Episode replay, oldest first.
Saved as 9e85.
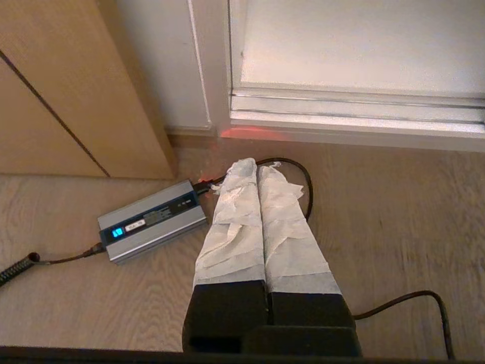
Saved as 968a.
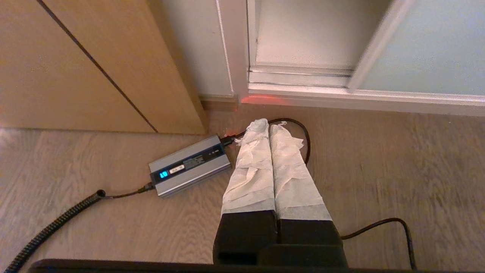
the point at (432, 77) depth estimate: 27.2 inches.
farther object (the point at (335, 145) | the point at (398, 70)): The point at (335, 145).
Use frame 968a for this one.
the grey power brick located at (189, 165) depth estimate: 28.8 inches.
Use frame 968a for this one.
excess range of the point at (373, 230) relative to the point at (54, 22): 10.8 inches.
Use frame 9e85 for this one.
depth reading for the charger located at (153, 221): 28.3 inches.
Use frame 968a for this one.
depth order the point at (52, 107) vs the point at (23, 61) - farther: The point at (52, 107).
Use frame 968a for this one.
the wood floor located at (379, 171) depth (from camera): 29.4 inches.
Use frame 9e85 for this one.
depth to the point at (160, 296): 27.8 inches.
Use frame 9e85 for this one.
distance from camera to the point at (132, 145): 25.4 inches.
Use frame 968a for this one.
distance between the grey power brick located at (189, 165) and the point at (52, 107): 16.2 inches.
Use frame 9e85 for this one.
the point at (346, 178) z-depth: 32.2 inches.
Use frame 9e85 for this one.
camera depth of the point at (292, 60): 33.8 inches.
